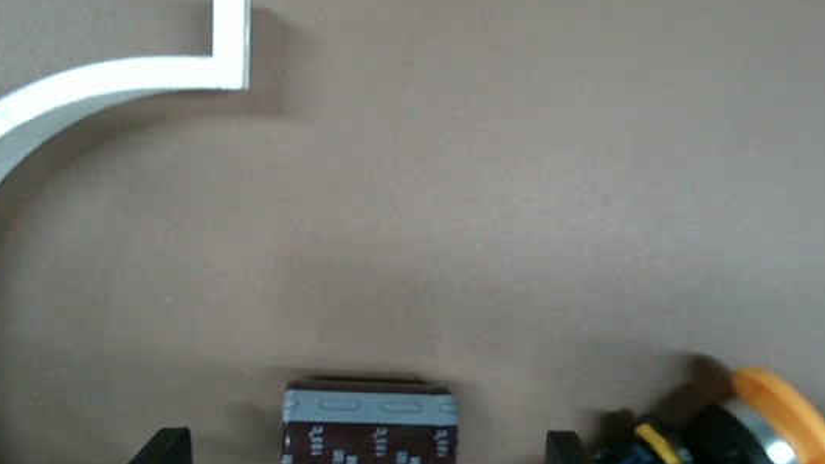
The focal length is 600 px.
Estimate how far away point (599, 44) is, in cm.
17.8
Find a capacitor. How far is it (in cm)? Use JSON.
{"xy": [368, 439], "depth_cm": 14.9}
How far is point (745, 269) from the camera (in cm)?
19.0
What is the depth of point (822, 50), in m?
0.188
